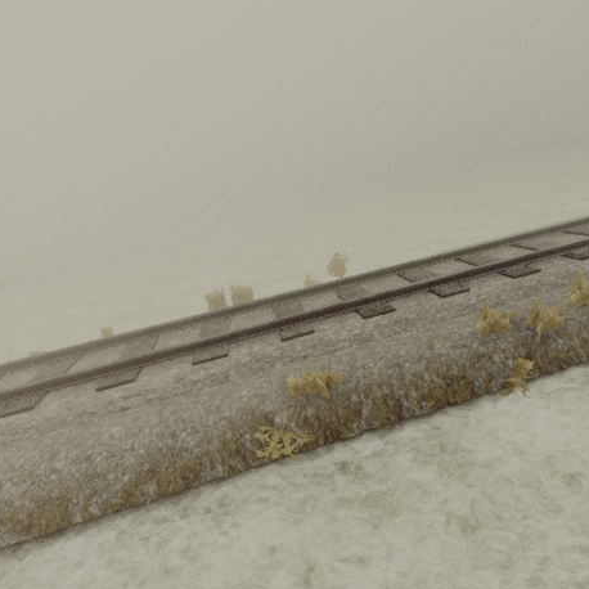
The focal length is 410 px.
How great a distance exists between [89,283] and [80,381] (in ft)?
62.9

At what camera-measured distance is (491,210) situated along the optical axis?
21.4m

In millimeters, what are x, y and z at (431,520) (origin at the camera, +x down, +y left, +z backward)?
(2379, -1476, -4547)

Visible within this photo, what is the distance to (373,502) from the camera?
4.91 m

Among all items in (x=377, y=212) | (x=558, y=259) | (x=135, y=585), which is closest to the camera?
(x=135, y=585)

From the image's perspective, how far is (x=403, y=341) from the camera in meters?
6.08

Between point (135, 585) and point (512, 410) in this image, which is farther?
point (512, 410)

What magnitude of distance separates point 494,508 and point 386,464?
123 centimetres

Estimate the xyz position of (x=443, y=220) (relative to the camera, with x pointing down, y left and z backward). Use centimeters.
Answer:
(-407, -811, -2156)

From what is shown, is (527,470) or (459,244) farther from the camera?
(459,244)

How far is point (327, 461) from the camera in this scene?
5189 mm

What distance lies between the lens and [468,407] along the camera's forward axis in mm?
5334

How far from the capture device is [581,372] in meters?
5.48

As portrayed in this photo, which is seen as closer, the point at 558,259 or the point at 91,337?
the point at 558,259

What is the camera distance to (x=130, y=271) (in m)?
25.2

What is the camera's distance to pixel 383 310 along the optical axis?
6.88m

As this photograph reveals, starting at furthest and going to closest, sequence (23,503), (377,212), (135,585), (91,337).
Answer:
1. (377,212)
2. (91,337)
3. (23,503)
4. (135,585)

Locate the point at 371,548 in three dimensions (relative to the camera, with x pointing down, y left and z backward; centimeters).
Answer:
(257, -80, -444)

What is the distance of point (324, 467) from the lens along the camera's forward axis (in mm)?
5167

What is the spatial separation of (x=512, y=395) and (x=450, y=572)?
236 centimetres
